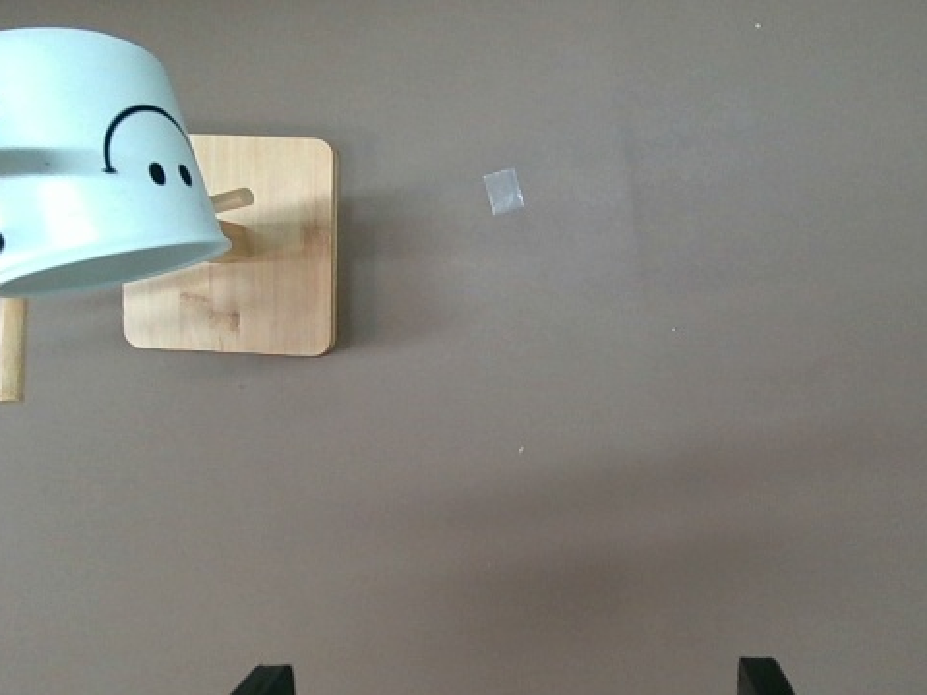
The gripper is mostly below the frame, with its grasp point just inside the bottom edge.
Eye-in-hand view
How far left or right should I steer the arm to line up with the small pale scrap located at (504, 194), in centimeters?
left 3.8 centimeters
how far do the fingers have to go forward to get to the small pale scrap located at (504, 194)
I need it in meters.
0.405 meters
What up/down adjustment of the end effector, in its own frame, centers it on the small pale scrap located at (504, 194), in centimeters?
up 17.6 centimeters
